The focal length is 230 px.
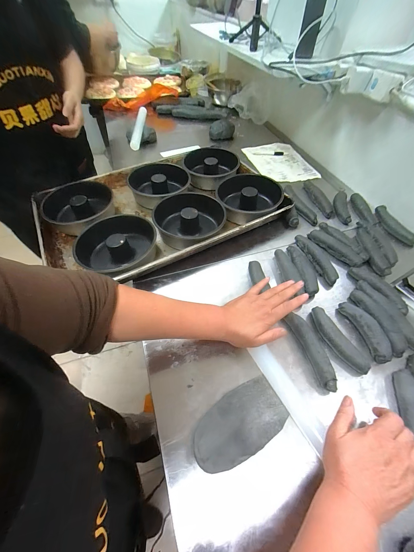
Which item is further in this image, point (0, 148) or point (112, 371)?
point (112, 371)

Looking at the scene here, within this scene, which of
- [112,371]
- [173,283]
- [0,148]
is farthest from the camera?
[112,371]

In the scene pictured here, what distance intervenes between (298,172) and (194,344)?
67.7 cm

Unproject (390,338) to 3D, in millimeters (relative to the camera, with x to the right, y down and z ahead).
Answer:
(326, 112, 405)

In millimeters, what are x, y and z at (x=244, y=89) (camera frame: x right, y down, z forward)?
(156, -780, 955)

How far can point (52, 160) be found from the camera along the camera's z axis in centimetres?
68.7

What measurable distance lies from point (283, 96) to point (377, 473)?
1.08 metres

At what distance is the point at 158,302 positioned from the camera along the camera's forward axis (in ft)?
1.07

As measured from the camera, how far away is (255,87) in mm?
888

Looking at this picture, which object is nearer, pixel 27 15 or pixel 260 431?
pixel 260 431

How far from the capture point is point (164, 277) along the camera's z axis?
0.50 m

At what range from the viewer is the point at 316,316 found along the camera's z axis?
43.0 centimetres

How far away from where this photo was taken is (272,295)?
0.40 meters

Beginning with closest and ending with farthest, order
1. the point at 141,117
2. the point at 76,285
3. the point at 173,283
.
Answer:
the point at 76,285 → the point at 173,283 → the point at 141,117

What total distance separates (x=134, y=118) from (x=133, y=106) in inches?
3.33

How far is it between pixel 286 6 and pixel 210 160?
0.50 meters

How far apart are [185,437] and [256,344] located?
0.17 m

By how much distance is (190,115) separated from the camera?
3.394ft

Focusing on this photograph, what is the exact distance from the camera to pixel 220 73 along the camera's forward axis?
124.9 centimetres

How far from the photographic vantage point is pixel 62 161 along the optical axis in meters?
0.71

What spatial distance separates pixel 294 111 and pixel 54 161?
2.809 ft

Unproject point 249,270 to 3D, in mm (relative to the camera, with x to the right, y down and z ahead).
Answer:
(93, -11, 507)

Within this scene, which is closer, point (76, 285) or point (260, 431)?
point (76, 285)
